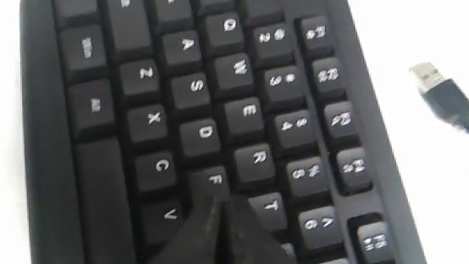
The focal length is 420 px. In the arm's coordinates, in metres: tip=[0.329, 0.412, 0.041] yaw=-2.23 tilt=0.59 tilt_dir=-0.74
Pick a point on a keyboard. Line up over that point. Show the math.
Keyboard: pixel (190, 73)
Spot straight below the gripper: (213, 244)
Error right in the image ~ -0.011 m
Error up in the image ~ 0.068 m
Image right, in the arm's axes = (cos(yaw), sin(yaw)) = (cos(-2.23), sin(-2.23)) = (-0.612, -0.790)
Image up, in the arm's axes = (-sin(yaw), cos(yaw)) = (0.790, -0.612)
Move = error right * image right + error up * image up = -0.011 * (-0.612, -0.790) + 0.068 * (0.790, -0.612) = (0.060, -0.033) m
Target = tip + move = (0.329, 0.412) + (0.060, -0.033) = (0.389, 0.379) m
Length of the move = sqrt(0.060**2 + (-0.033)**2) = 0.068 m
Already lined up (within 0.02 m)? 0.068 >= 0.02, so no
